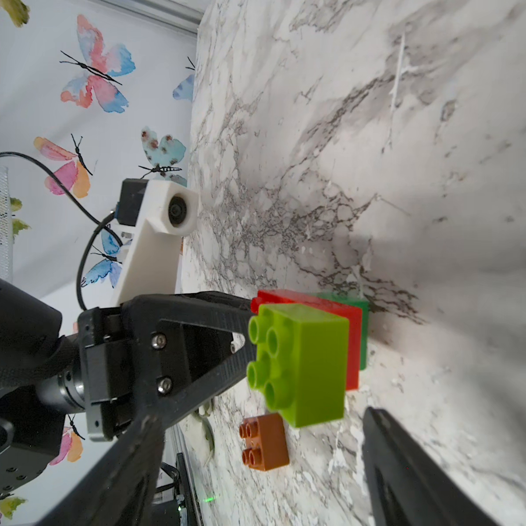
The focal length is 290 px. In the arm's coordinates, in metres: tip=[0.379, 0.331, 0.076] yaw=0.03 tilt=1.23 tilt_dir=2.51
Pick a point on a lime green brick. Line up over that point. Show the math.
Lime green brick: at (298, 369)
Spot straight below the gripper: (404, 404)
Gap right in the image ≈ 0.013 m, after correcting for the viewing angle (in raw pixels, the point is left of the landing spot)
Gap up in the image ≈ 0.019 m
Image right, in the arm's axes = (cos(yaw), sin(yaw)) = (cos(0.03), sin(0.03)) = (1.000, 0.030)
Image up, in the arm's axes = (-sin(yaw), cos(yaw)) = (-0.030, 1.000)
Move = gap right × image right + gap up × image up = 0.013 × (1.000, 0.030) + 0.019 × (-0.030, 1.000) = (0.012, 0.019) m
Goal = tip + move = (0.379, 0.331) + (0.012, 0.019) = (0.391, 0.350) m
Distance to move = √(0.012² + 0.019²) = 0.022 m
Already lined up (within 0.02 m)? 0.022 ≥ 0.02, so no
